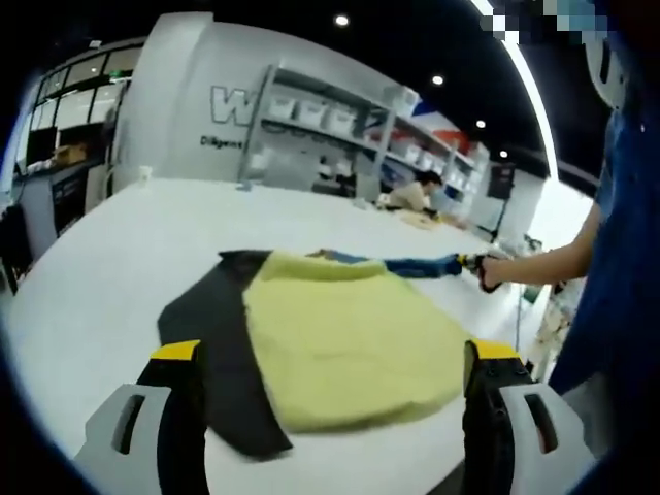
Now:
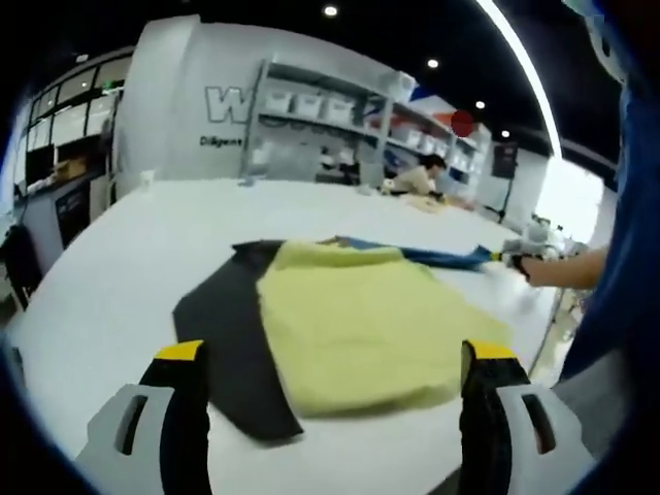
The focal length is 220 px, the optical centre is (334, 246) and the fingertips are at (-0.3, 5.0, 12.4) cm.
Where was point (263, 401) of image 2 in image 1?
[250, 415]
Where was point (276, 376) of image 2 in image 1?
[264, 391]
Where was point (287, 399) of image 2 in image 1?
[274, 414]
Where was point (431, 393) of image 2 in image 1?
[416, 409]
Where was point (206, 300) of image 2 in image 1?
[191, 308]
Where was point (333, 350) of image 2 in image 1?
[320, 364]
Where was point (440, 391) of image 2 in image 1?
[424, 407]
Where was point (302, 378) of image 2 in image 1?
[290, 393]
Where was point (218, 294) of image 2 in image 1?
[203, 302]
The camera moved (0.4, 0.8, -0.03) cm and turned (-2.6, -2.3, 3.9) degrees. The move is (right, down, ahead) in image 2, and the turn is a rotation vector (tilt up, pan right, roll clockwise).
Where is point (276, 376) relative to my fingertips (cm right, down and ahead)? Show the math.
Same point in image 1: (264, 391)
Lens distortion: too large to triangulate
Depth ≈ 18.4 cm
Right of the camera ≈ -5.7 cm
Down from the camera ≈ 12.8 cm
From the fingertips = (right, down, depth) − fingertips = (-5.7, 12.8, 18.4) − (-0.3, 5.0, 12.4) = (-5.4, 7.8, 6.0) cm
Between the fingers? no
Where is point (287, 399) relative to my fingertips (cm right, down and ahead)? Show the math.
Same point in image 1: (274, 414)
Lens distortion: too large to triangulate
Depth ≈ 16.3 cm
Right of the camera ≈ -4.4 cm
Down from the camera ≈ 14.1 cm
From the fingertips = (right, down, depth) − fingertips = (-4.4, 14.1, 16.3) − (-0.3, 5.0, 12.4) = (-4.1, 9.1, 3.9) cm
Between the fingers? no
